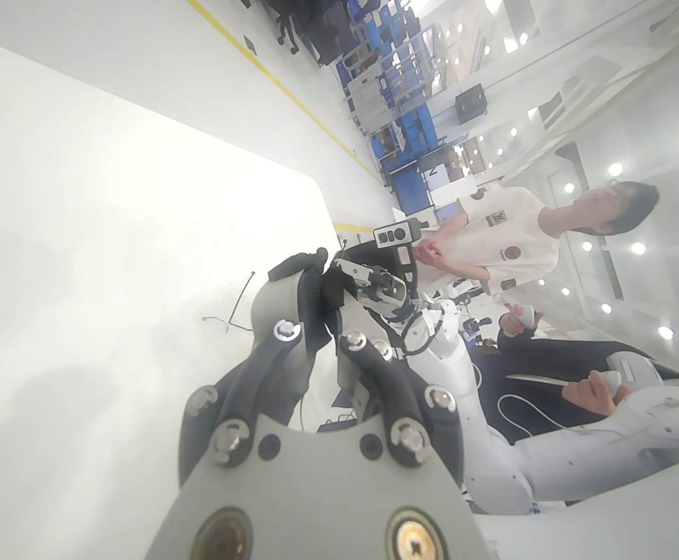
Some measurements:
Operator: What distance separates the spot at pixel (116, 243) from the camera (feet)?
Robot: 1 ft
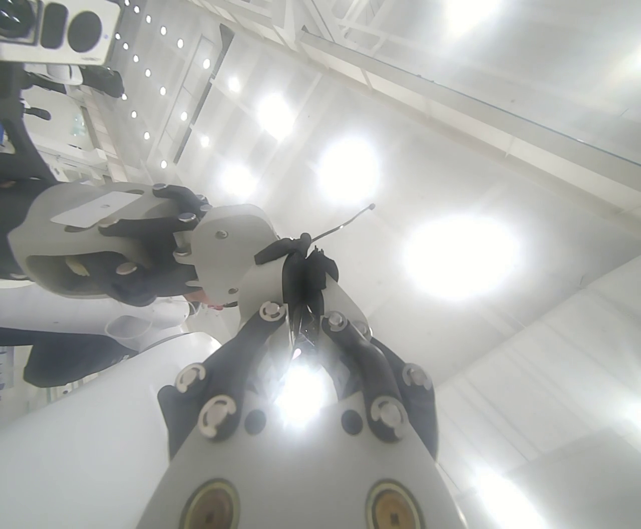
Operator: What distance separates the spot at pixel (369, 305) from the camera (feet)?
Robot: 9 ft
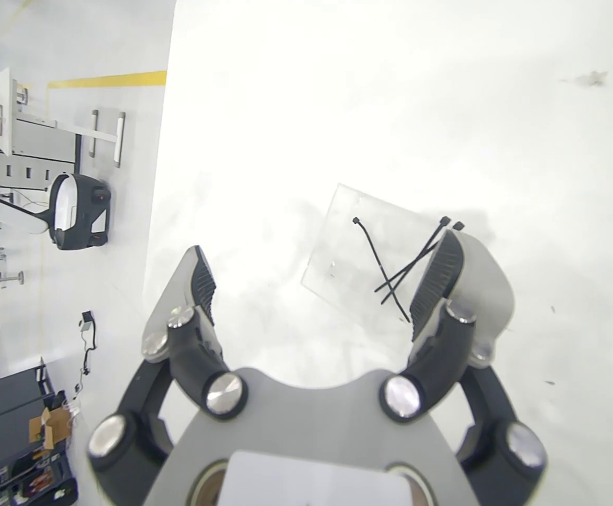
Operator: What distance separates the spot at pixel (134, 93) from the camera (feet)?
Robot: 6 ft
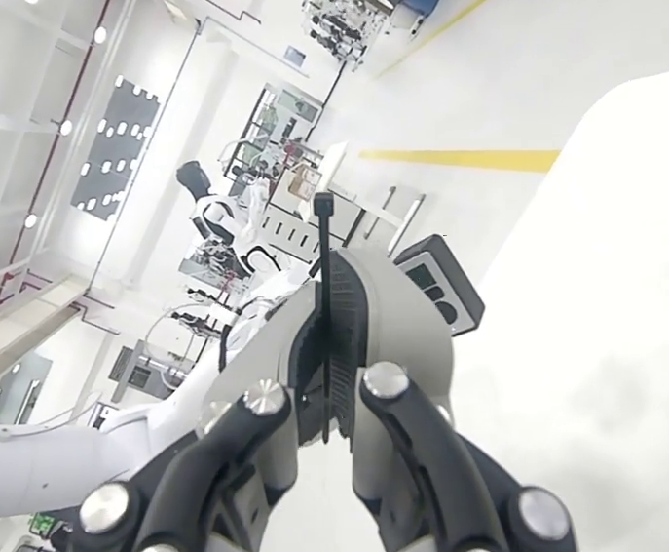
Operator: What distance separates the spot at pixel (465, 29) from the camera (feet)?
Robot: 12 ft
